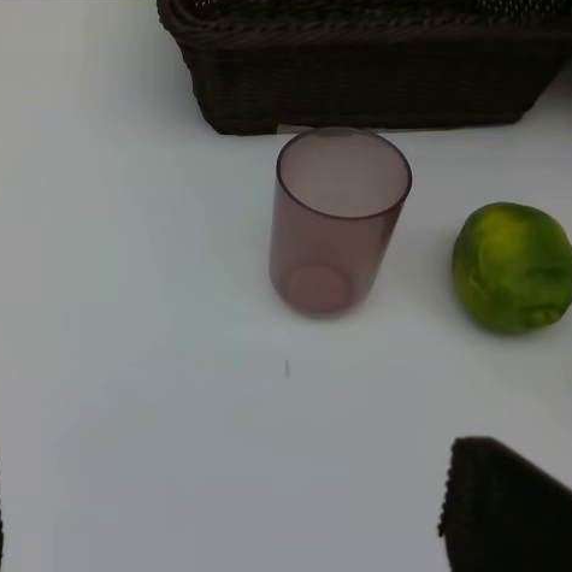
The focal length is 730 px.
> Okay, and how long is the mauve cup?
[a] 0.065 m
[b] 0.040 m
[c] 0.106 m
[c] 0.106 m
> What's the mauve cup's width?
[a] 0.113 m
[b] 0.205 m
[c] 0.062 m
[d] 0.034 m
[c] 0.062 m
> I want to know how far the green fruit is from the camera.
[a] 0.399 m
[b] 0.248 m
[a] 0.399 m
